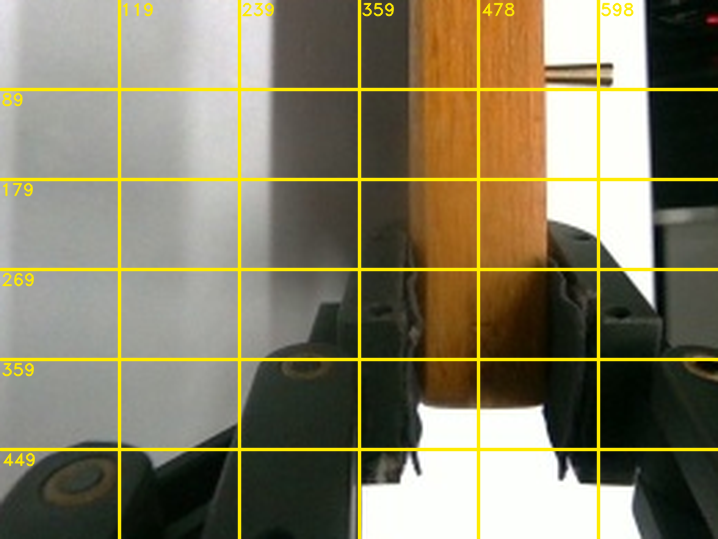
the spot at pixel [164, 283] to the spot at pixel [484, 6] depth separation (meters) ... 0.06
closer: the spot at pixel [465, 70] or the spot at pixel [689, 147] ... spot at pixel [465, 70]
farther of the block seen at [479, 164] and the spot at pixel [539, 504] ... spot at pixel [539, 504]
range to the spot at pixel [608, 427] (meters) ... 0.07
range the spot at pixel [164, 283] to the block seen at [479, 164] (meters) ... 0.08
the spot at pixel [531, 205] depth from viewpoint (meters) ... 0.09
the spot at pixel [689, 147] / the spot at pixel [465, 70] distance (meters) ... 1.92
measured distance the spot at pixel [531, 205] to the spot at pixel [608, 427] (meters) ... 0.03
